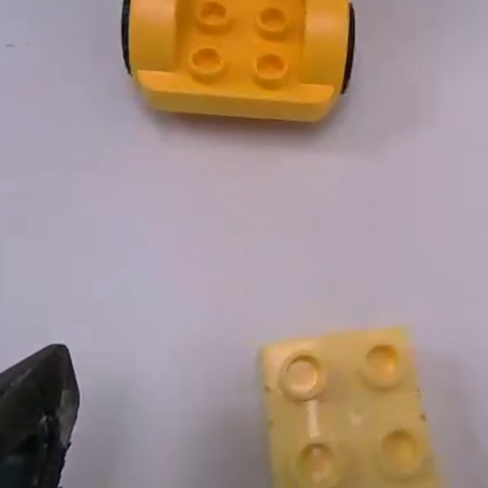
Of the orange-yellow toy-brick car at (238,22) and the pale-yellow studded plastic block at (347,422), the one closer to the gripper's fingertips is the pale-yellow studded plastic block.
